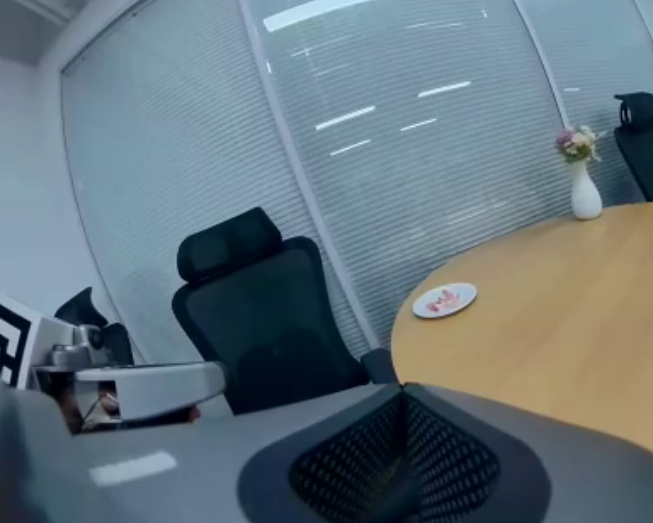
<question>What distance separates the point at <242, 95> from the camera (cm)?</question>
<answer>The depth is 87.6 centimetres.</answer>
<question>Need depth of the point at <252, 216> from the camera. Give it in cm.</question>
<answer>I'd estimate 86.7 centimetres.</answer>
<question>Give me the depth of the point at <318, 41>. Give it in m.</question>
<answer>It's about 0.800 metres away.</answer>
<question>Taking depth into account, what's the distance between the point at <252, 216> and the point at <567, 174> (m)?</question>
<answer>The distance is about 1.221 metres.</answer>
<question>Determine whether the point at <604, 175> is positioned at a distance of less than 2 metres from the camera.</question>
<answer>yes</answer>
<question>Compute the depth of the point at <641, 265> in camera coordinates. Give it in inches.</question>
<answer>9.3 inches from the camera.</answer>
